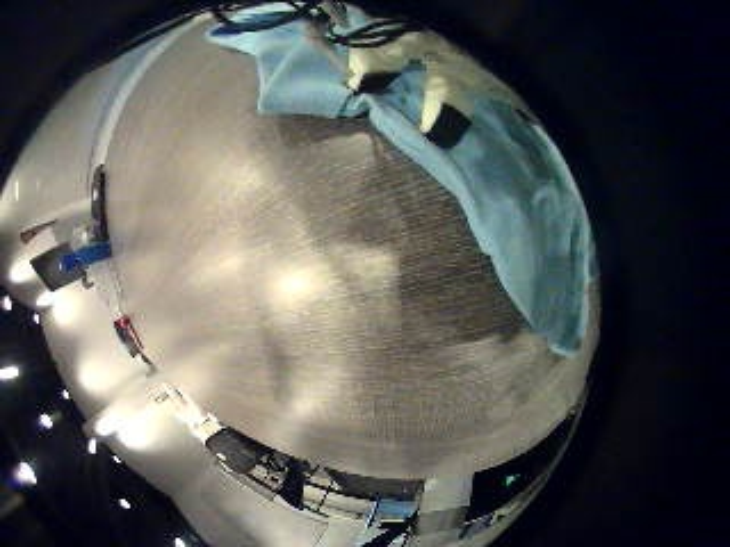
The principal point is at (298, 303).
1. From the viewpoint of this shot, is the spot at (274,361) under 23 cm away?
Yep.
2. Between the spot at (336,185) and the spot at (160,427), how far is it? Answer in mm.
4972
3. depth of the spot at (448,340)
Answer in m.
0.060
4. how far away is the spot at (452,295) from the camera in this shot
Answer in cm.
5.4
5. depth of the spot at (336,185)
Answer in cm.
6.1
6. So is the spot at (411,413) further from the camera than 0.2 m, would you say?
Nope.
